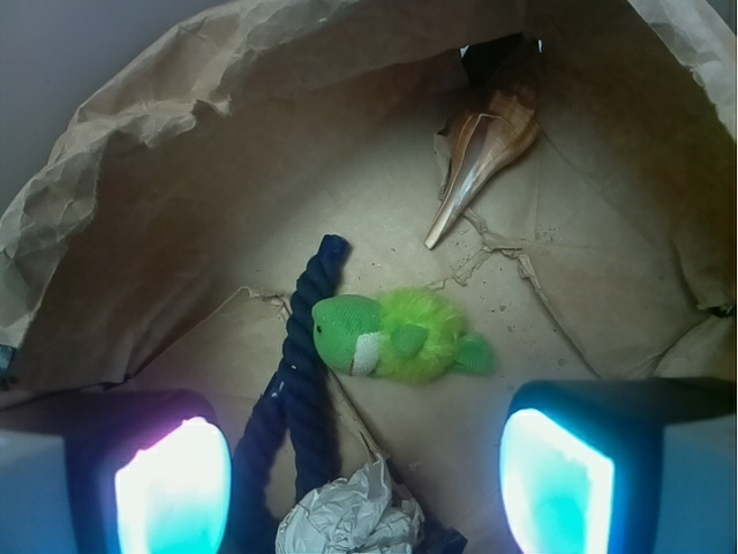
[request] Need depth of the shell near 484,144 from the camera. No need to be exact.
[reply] 17 cm.
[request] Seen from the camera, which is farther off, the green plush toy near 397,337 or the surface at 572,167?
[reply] The surface at 572,167.
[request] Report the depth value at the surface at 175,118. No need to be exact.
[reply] 10 cm.
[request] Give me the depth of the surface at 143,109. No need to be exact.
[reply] 10 cm.
